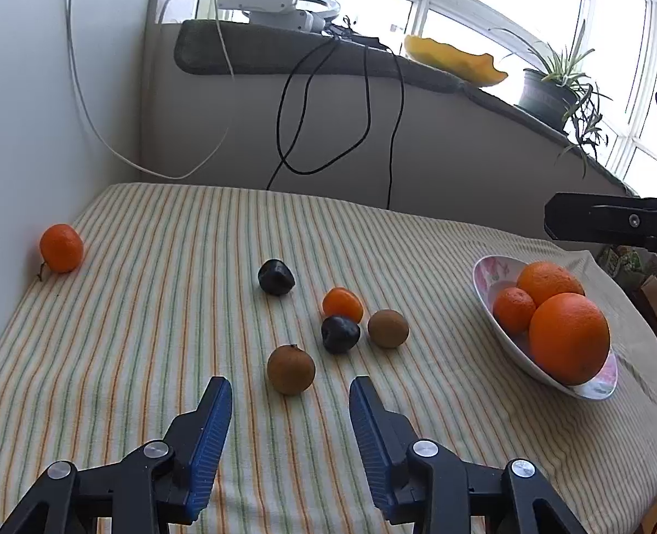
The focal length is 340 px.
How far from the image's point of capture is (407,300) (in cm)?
27.0

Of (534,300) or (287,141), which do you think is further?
(287,141)

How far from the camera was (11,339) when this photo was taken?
0.14 meters

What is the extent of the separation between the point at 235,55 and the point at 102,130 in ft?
0.68

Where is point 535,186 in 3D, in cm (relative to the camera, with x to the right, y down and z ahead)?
(44.1, -17.8, 60.3)

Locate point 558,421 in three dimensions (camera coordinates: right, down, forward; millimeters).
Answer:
(181, 111, 194)

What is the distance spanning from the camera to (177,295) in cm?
21.0

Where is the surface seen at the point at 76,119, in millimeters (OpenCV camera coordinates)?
(-219, -141, 220)

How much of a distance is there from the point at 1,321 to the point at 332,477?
0.738 feet

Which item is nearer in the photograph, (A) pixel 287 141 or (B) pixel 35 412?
(B) pixel 35 412

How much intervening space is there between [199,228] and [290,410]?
7.28 inches

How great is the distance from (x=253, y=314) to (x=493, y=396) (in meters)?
0.18

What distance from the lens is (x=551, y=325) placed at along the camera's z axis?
0.652ft

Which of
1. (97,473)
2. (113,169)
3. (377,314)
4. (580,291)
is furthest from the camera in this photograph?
(113,169)

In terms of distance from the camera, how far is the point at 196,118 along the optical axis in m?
0.42

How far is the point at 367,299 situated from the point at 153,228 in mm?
190

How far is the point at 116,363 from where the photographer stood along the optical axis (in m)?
0.15

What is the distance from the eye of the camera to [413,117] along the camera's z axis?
1.571 ft

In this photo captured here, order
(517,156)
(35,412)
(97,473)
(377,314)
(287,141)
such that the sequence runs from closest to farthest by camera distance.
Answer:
(97,473) < (35,412) < (377,314) < (287,141) < (517,156)

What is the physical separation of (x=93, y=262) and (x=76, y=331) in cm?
7.0

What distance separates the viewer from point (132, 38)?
0.971 ft

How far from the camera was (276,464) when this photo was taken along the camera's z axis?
13.8 centimetres

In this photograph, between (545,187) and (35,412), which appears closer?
(35,412)
